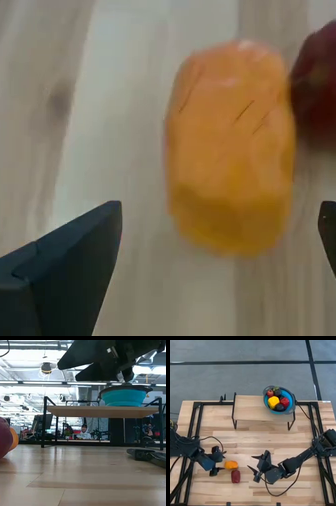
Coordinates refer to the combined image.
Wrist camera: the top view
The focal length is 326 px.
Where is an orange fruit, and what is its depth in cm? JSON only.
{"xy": [230, 146], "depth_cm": 11.9}
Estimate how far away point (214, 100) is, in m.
0.126
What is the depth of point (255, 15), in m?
0.200
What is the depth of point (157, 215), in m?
0.157
